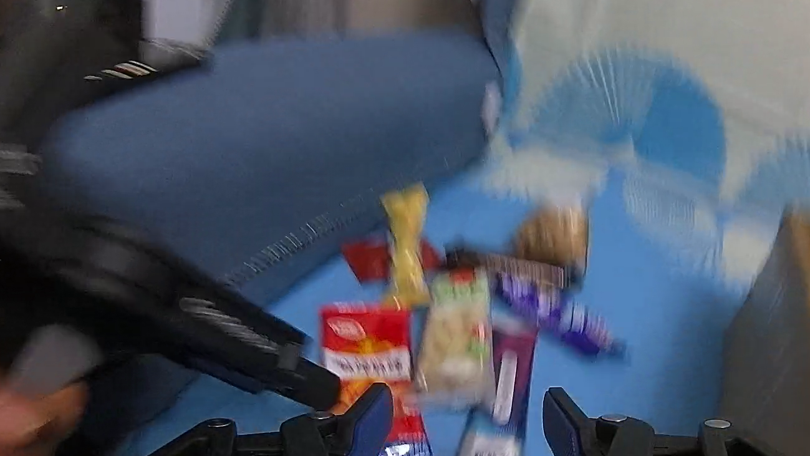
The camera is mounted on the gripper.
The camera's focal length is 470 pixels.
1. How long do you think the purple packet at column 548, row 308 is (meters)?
Roughly 0.113 m.
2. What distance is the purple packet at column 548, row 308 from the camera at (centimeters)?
Roughly 34.4 cm.
